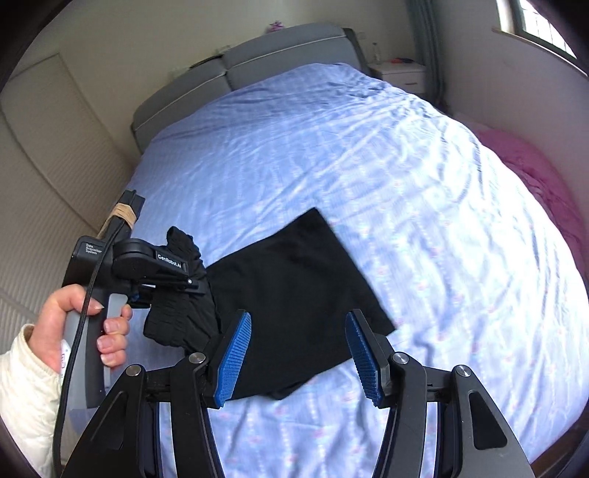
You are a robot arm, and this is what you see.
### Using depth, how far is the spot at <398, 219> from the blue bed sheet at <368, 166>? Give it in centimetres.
17.4 centimetres

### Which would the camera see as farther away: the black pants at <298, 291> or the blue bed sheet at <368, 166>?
The blue bed sheet

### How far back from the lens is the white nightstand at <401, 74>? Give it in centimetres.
114.9 centimetres

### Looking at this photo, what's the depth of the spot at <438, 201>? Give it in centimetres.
37.4 centimetres

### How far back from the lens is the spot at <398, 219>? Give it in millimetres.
383 millimetres

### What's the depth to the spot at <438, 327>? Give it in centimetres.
26.6 centimetres

